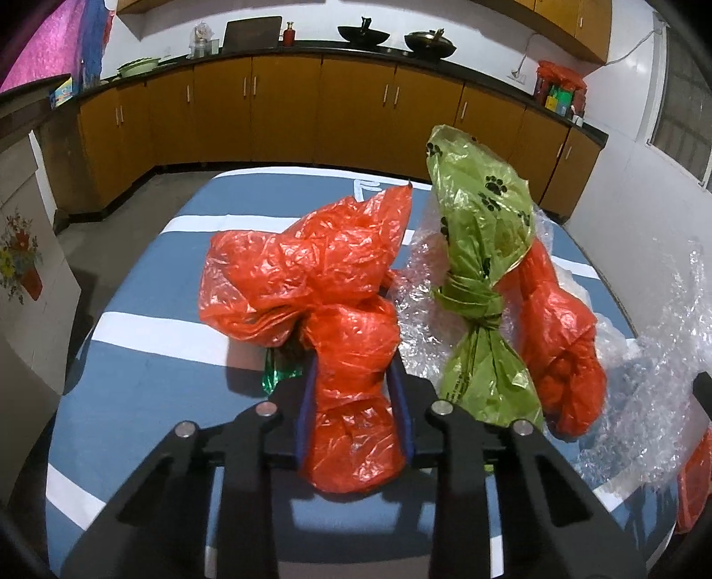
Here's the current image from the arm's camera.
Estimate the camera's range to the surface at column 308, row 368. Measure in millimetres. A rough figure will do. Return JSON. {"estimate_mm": 99}
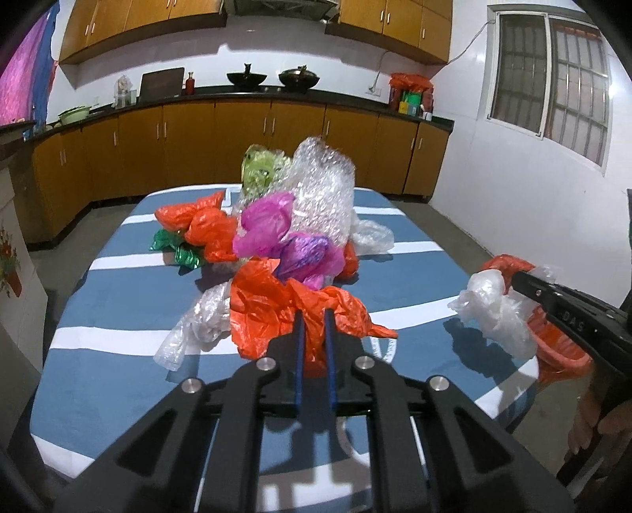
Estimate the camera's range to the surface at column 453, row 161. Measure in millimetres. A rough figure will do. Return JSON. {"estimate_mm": 1733}
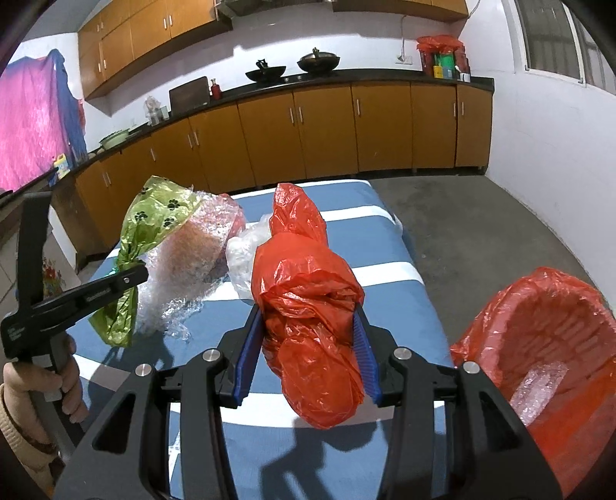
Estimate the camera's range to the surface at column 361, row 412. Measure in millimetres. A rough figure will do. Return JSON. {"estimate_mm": 133}
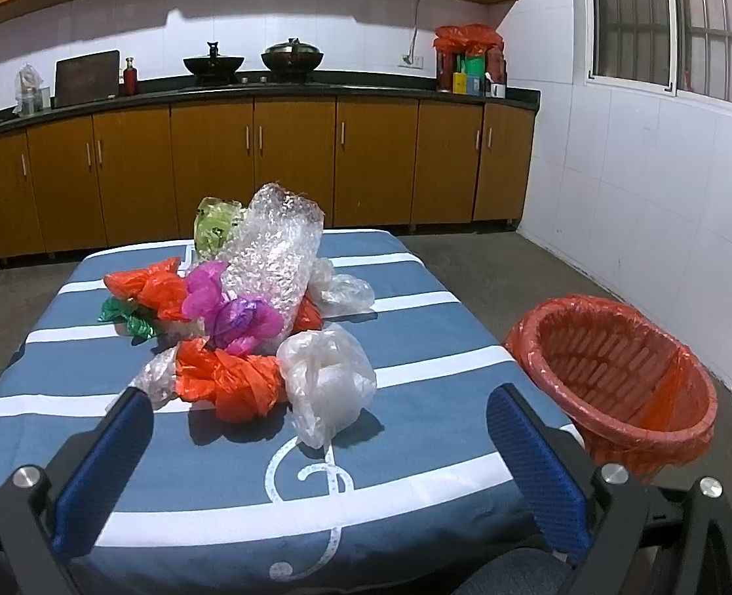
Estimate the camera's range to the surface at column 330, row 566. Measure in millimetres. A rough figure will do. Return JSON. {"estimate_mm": 214}
